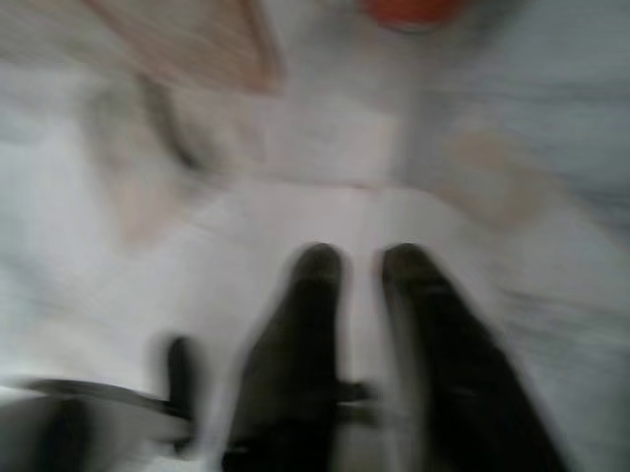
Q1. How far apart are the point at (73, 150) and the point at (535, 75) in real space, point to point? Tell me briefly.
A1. distance from the point at (73, 150) to the point at (535, 75) is roughly 0.898m

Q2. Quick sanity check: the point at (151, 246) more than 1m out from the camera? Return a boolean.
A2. false

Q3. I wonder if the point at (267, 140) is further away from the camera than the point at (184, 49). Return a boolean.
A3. true

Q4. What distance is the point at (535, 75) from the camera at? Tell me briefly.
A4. In this image, the depth of the point at (535, 75) is roughly 0.743m.

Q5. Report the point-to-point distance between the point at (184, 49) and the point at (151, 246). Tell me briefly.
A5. Measured in 3D, the distance from the point at (184, 49) to the point at (151, 246) is 0.414m.

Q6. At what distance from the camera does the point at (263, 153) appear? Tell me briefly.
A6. Along the camera's viewing axis, the point at (263, 153) is 0.683m out.

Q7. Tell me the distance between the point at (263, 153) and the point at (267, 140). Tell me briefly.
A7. Between the point at (263, 153) and the point at (267, 140), the distance is 0.026m.

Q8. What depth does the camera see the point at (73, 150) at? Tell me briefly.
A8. The point at (73, 150) appears at a camera distance of 0.760m.

